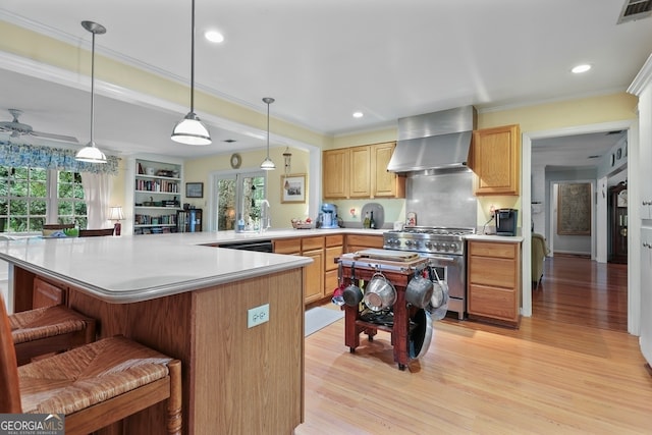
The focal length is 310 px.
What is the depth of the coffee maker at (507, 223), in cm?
343.2
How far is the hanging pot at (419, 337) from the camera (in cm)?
236.9
